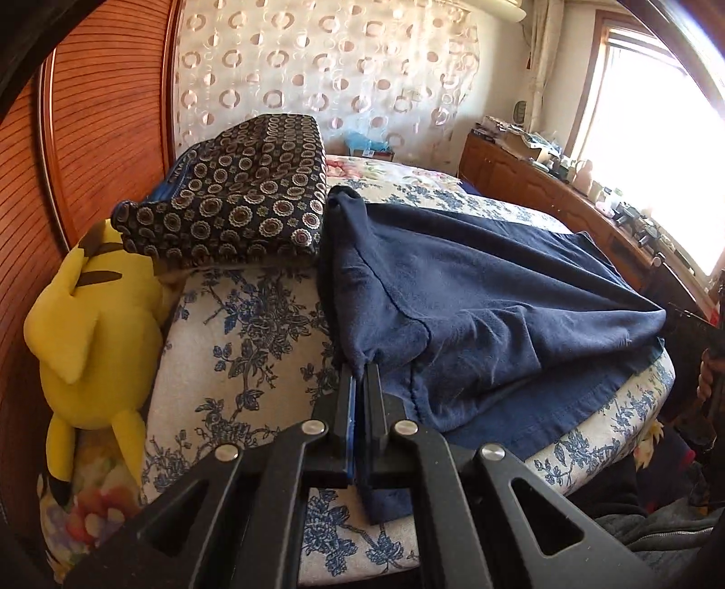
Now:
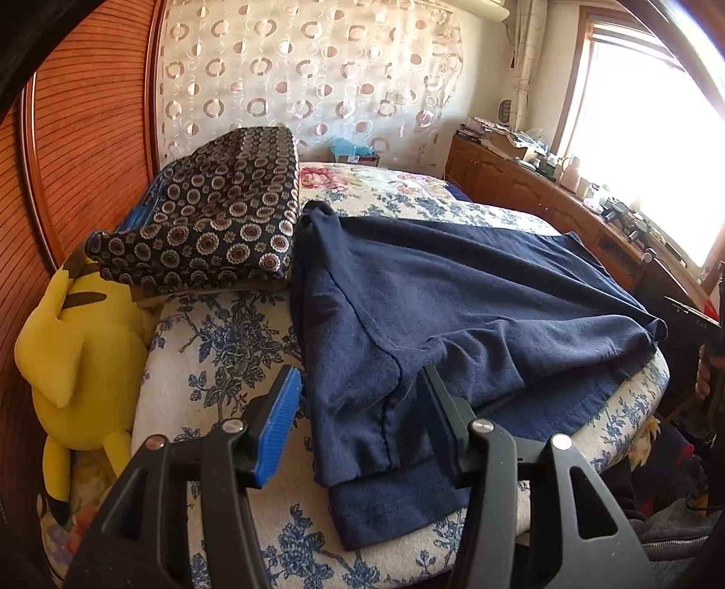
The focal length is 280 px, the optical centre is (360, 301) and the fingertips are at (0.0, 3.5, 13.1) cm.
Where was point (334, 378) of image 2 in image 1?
[366, 336]
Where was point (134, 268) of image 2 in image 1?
[160, 240]
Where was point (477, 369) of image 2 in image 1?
[500, 347]
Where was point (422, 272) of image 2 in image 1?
[444, 256]
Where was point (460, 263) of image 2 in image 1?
[480, 251]
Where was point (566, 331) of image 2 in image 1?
[580, 321]
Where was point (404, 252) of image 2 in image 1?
[427, 238]
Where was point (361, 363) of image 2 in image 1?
[390, 329]
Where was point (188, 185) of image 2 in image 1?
[215, 164]
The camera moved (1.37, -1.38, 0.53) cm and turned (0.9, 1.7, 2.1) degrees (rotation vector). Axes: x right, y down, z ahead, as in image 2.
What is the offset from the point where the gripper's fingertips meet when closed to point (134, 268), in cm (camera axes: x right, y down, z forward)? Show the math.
In image 1: (160, 240)
Lens distortion: too large to triangulate
Estimated depth ≈ 16.1 cm
Right of the camera ≈ -17.3 cm
Down from the camera ≈ -2.5 cm
From the fingertips = (right, down, depth) - fingertips = (-17.3, -2.5, 16.1) - (0.0, 3.5, 13.1) = (-17.3, -6.0, 3.0) cm
Between the fingers? no
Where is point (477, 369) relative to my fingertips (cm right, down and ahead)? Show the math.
In image 1: (500, 347)
Lens distortion: significant, but it mostly cancels in the depth
Without the rotation = (500, 347) rotated by (-0.9, -1.7, -2.1) degrees = (492, 346)
Parallax in y = 346 - 369 = -23 px
Pixels from centre = 346 - 301 = 45 px
Depth = (focal length × move down - pixels from centre × move ahead) / parallax = (280 × (-1.38) - 45 × 0.53) / (-23) = (-386.4 - 23.85) / (-23) = -410.25 / (-23) = 17.8 cm
Right of the camera ≈ 8.1 cm
Down from the camera ≈ 4.7 cm
From the fingertips = (right, down, depth) - fingertips = (8.1, 4.7, 17.8) - (0.0, 3.5, 13.1) = (8.1, 1.2, 4.7) cm
Between the fingers? no
